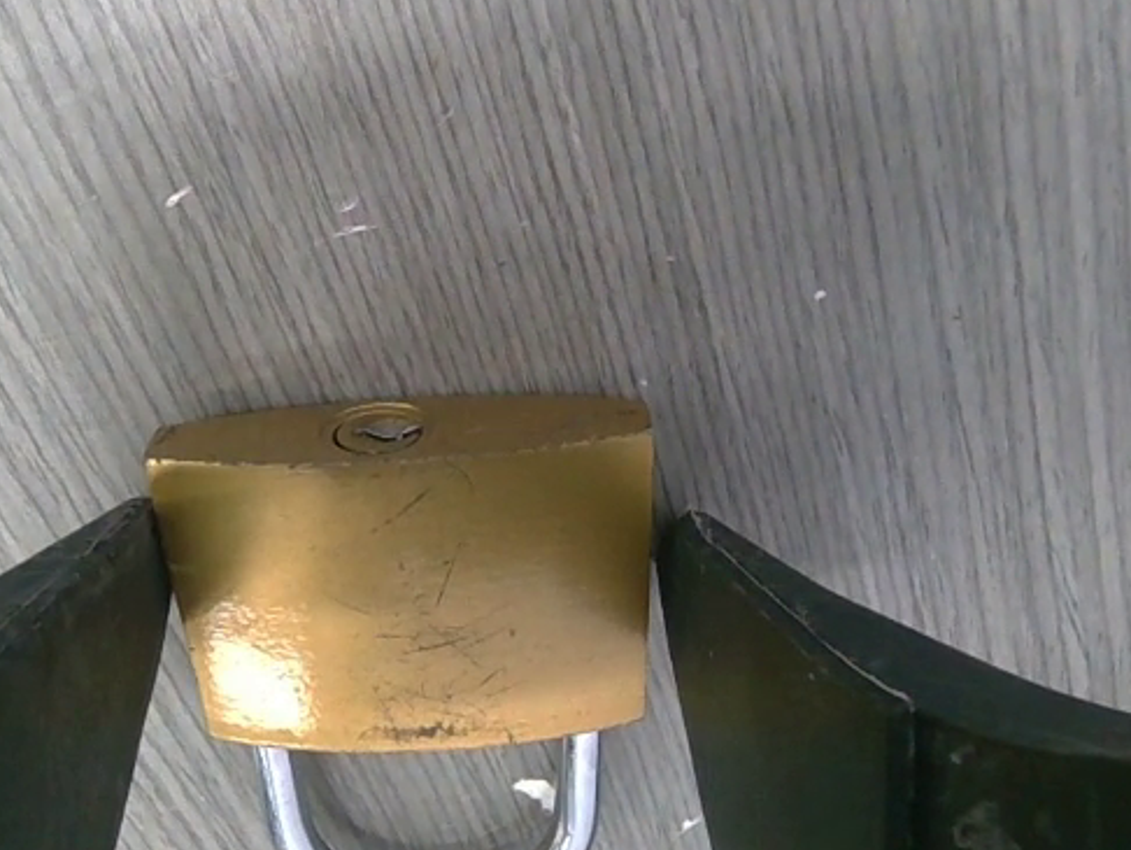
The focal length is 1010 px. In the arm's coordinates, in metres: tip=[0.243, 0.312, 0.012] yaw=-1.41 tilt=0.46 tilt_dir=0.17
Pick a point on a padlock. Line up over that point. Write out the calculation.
Padlock: pixel (403, 539)
Spot straight below the gripper: (413, 526)
Gap right in the picture ≈ -0.001 m
Gap up in the picture ≈ 0.008 m
Picture right, in the arm's axes = (cos(yaw), sin(yaw)) = (cos(-1.41), sin(-1.41)) = (0.160, -0.987)
Picture up, in the arm's axes = (-sin(yaw), cos(yaw)) = (0.987, 0.160)
Move = gap right × picture right + gap up × picture up = -0.001 × (0.160, -0.987) + 0.008 × (0.987, 0.160) = (0.008, 0.002) m
Target = tip + move = (0.243, 0.312) + (0.008, 0.002) = (0.251, 0.314) m
Length of the move = √(0.008² + 0.002²) = 0.008 m
Lined up before moving (within 0.02 m)? 0.008 < 0.02, so yes
